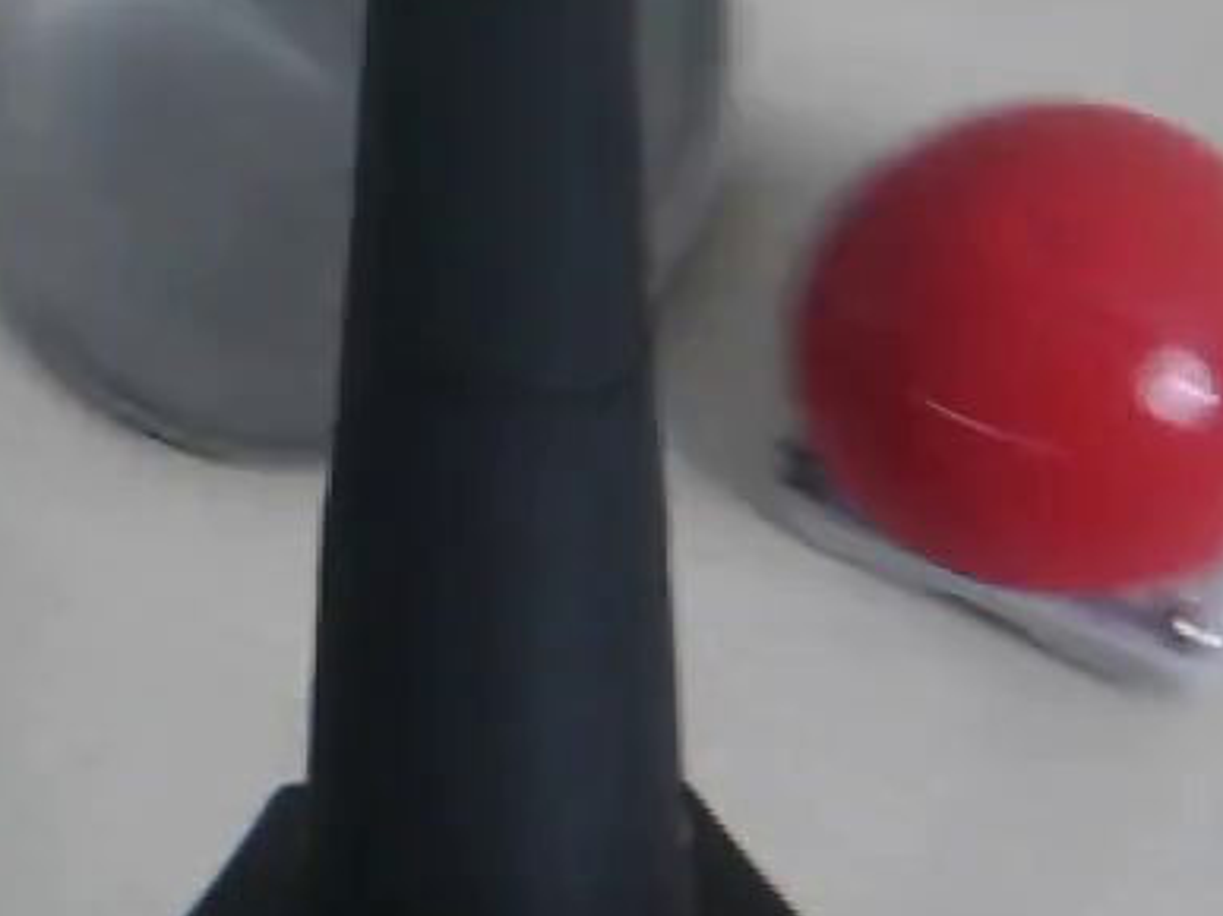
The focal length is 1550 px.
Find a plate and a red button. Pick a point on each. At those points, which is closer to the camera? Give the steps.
Plate: at (169, 172), depth ≈ 41.0 cm
Red button: at (1060, 336), depth ≈ 25.3 cm
Comparison: 25.3 < 41.0
Answer: red button
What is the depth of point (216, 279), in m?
0.396
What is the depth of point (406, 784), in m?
0.084
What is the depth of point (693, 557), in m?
0.337
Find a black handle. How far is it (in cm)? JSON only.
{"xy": [491, 396], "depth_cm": 9.1}
